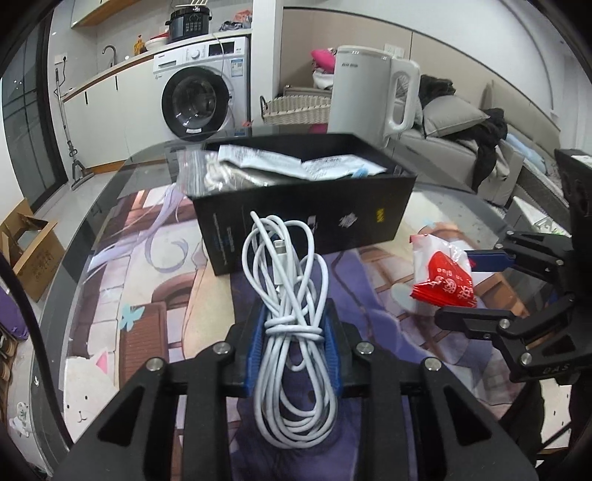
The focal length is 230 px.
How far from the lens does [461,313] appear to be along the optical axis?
0.10m

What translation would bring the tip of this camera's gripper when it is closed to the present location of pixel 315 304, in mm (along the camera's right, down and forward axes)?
(11, -5, -18)

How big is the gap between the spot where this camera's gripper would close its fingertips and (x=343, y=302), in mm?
50

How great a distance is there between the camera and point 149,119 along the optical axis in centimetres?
116.0

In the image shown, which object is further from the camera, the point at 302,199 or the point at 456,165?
the point at 456,165

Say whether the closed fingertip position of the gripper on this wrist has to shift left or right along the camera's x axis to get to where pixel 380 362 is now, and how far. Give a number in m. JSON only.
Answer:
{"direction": "right", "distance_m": 0.031}

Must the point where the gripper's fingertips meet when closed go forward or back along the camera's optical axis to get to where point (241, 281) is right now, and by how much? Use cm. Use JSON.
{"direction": "forward", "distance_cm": 4.4}

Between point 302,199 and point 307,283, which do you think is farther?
point 302,199

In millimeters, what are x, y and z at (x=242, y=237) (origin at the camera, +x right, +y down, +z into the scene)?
(-37, -6, 157)

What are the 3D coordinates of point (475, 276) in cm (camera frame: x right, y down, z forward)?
(19.0, 3.3, 18.1)

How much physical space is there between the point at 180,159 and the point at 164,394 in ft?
0.56

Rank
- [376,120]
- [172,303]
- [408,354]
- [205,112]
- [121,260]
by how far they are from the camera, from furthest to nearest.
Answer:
1. [205,112]
2. [376,120]
3. [121,260]
4. [172,303]
5. [408,354]

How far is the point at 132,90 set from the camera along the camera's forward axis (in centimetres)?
98.1

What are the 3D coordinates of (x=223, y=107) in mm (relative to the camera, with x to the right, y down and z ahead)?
(-388, -754, 1028)

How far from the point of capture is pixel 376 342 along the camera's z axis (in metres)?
0.14

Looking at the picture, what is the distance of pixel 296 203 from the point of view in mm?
152

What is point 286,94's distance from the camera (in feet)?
4.07

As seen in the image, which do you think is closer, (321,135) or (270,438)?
(270,438)

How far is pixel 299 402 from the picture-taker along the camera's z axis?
0.11 meters

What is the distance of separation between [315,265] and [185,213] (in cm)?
16.0

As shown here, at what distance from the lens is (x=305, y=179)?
0.568 feet

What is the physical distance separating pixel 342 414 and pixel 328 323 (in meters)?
0.07

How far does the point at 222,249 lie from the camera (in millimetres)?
158

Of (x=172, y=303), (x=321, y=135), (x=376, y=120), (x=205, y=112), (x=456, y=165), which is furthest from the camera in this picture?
(x=205, y=112)

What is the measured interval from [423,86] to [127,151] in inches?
86.78

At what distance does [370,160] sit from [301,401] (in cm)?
22.6

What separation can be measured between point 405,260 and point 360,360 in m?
0.15
